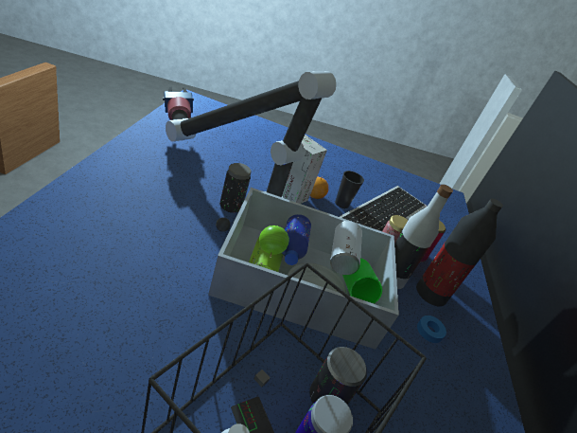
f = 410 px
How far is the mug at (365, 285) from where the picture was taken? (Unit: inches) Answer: ~38.6 inches
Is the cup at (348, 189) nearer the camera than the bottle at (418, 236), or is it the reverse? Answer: the bottle
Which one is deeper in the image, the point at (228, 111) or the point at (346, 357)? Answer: the point at (228, 111)
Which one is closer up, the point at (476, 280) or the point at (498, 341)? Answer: the point at (498, 341)
